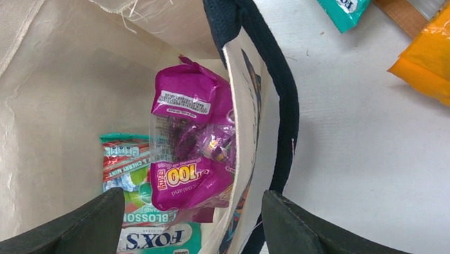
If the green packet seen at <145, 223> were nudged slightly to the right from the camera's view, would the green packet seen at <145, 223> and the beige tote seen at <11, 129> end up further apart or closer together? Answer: further apart
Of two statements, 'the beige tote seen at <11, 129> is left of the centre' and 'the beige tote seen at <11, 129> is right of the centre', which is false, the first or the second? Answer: the second
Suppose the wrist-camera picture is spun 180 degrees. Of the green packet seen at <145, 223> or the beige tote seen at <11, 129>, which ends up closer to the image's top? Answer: the green packet
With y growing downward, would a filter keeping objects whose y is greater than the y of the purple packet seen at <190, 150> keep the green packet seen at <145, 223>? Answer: yes
